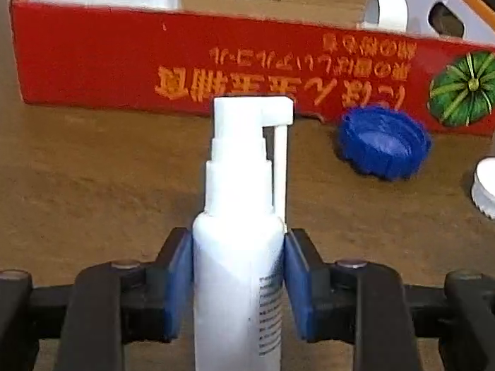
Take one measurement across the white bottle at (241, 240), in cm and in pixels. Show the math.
Real span ≈ 2.4 cm
Edge pixels: (194, 238), (282, 243)
Apparent span = √((282 − 194)² + (243 − 238)²) = 88 px
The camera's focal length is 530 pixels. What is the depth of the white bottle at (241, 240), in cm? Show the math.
Depth = focal length × real span ÷ apparent span = 530 × 2.4 ÷ 88 = 14.5 cm
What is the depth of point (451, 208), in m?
0.28
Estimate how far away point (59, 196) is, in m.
0.25
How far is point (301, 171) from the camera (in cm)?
29.6
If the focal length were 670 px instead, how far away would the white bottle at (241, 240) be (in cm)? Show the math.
Depth = focal length × real span ÷ apparent span = 670 × 2.4 ÷ 88 = 18.3 cm
